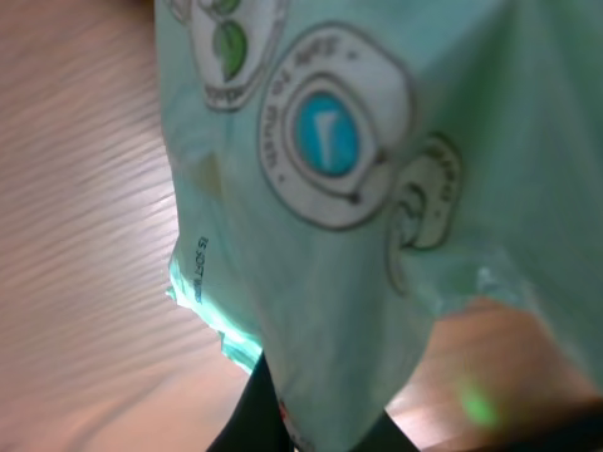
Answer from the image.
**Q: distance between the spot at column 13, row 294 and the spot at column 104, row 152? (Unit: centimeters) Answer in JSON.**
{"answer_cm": 7.6}

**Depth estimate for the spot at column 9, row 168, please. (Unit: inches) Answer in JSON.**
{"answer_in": 5.6}

